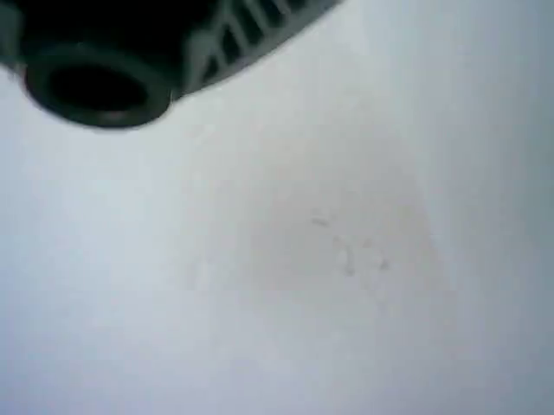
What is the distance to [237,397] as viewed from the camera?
21.6 centimetres

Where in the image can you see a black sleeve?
[95,83]

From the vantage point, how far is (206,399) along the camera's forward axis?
21.5 cm

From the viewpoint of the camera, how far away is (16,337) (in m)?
0.212

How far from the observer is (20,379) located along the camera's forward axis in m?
0.212
